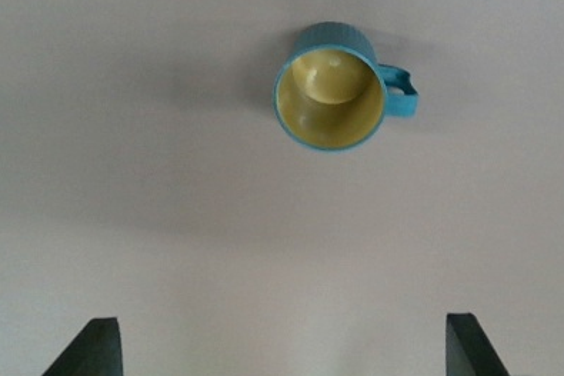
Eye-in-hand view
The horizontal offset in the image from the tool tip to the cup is 1.1 inches to the right.
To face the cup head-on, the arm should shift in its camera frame up.
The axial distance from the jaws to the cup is 13.2 inches.
